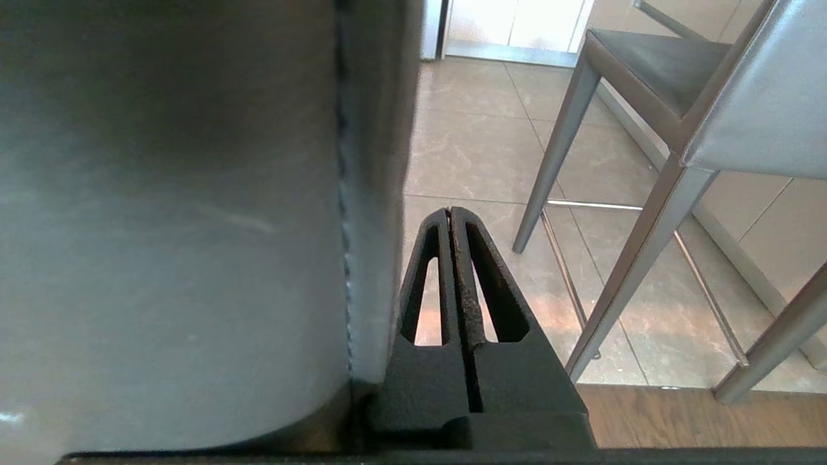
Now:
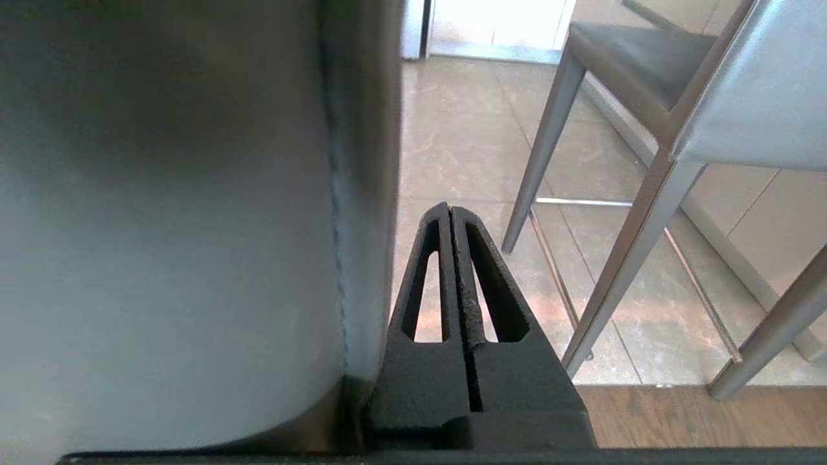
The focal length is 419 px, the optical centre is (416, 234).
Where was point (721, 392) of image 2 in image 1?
[726, 396]
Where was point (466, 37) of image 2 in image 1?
[482, 39]
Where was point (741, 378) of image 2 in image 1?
[747, 382]
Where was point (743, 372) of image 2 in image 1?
[750, 377]
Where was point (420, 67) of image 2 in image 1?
[435, 68]
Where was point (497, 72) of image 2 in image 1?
[512, 73]
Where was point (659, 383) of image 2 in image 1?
[665, 385]
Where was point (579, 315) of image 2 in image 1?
[587, 316]
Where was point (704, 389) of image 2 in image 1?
[710, 392]
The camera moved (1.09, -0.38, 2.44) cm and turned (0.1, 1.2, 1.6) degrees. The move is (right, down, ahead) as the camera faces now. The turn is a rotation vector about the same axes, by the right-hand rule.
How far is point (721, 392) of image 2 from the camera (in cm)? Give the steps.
Same point in image 1: (726, 396)
Lens distortion: small
Corrected for the turn = (726, 396) rotated by (-0.1, -1.2, -1.6) degrees = (717, 386)
Shift in y = 386 - 392 = -6 px, too small to triangulate
Depth by eye ≈ 86.0 cm
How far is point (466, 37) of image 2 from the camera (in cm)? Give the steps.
Same point in image 1: (482, 39)
Lens distortion: small
Corrected for the turn = (482, 39) rotated by (-0.1, -1.2, -1.6) degrees = (468, 39)
Shift in x = 468 - 466 = 2 px, too small to triangulate
Depth by eye ≈ 218.9 cm
